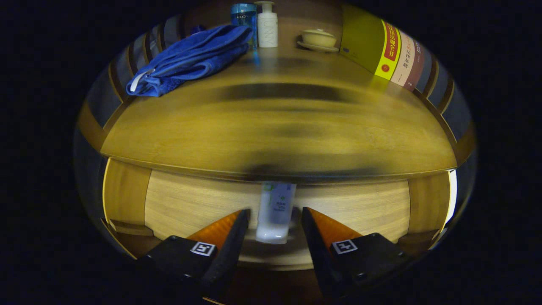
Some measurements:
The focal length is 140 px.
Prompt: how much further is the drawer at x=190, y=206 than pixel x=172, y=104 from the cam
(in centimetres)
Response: 4.8

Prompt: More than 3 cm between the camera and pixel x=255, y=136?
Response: Yes.

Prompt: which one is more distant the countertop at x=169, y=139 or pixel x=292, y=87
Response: pixel x=292, y=87

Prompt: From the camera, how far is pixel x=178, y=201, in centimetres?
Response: 14.4

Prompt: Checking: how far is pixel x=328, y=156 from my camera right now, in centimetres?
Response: 6.5

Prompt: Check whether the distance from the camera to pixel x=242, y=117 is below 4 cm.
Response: No.

